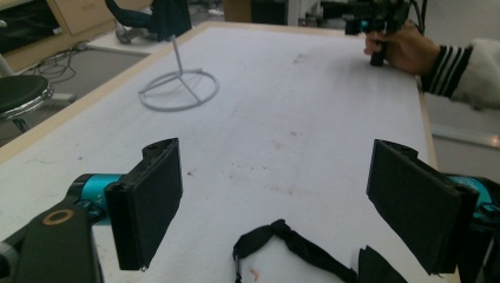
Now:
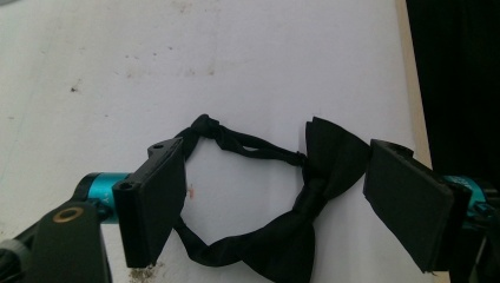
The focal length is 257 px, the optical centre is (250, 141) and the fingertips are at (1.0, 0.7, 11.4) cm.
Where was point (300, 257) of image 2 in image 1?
out of view
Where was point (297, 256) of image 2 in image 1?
out of view
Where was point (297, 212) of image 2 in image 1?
out of view
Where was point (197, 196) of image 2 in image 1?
[260, 279]
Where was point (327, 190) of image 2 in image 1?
out of view
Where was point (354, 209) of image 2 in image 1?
out of view
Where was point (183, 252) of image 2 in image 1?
out of view
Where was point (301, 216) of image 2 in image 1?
out of view
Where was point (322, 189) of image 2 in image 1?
out of view
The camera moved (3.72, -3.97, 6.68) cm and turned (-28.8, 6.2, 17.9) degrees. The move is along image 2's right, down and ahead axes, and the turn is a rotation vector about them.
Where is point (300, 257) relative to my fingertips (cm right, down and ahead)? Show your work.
Match in image 1: out of view, so can't triangulate
Depth: about 14.3 cm
Right of the camera = (x - centre x) * depth / focal length = (300 - 250) * 14.3 / 257 = 2.8 cm
Down from the camera = (y - centre y) * depth / focal length = (257 - 141) * 14.3 / 257 = 6.5 cm
From the fingertips = (right, down, depth) - fingertips = (2.8, 6.5, 14.3) - (1.0, 0.7, 11.4) = (1.8, 5.8, 2.9) cm
Is that point where the fingertips would close? no
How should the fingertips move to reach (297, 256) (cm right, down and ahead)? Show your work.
Match in image 1: out of view, so can't triangulate
Depth: about 14.3 cm
Right of the camera = (x - centre x) * depth / focal length = (297 - 250) * 14.3 / 257 = 2.6 cm
Down from the camera = (y - centre y) * depth / focal length = (256 - 141) * 14.3 / 257 = 6.4 cm
From the fingertips = (right, down, depth) - fingertips = (2.6, 6.4, 14.3) - (1.0, 0.7, 11.4) = (1.6, 5.7, 2.9) cm
Is that point where the fingertips would close? no
